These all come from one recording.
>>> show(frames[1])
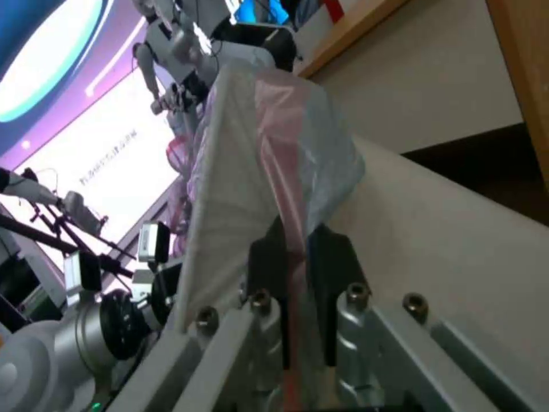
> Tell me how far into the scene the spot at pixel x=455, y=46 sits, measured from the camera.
Around 32.3 centimeters
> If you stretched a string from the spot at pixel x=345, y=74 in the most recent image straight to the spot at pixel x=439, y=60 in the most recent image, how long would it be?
Around 13.2 centimeters
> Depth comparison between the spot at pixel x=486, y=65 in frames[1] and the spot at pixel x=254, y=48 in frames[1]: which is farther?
The spot at pixel x=254, y=48 in frames[1]
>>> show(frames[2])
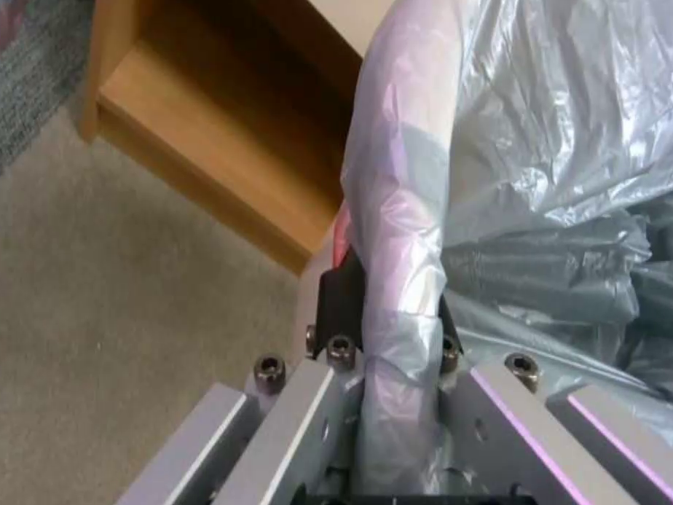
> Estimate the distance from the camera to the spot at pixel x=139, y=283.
Around 40.4 centimeters
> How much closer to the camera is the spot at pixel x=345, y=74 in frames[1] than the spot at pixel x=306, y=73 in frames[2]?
18.0 centimeters
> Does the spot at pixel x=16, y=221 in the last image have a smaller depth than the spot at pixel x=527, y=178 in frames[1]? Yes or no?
Yes
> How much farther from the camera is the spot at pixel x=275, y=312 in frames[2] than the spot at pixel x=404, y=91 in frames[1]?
10.6 centimeters
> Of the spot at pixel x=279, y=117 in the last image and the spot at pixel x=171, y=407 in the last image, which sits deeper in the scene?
The spot at pixel x=279, y=117 in the last image
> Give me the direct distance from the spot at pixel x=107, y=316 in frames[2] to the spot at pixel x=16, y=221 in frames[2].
Around 10.9 centimeters
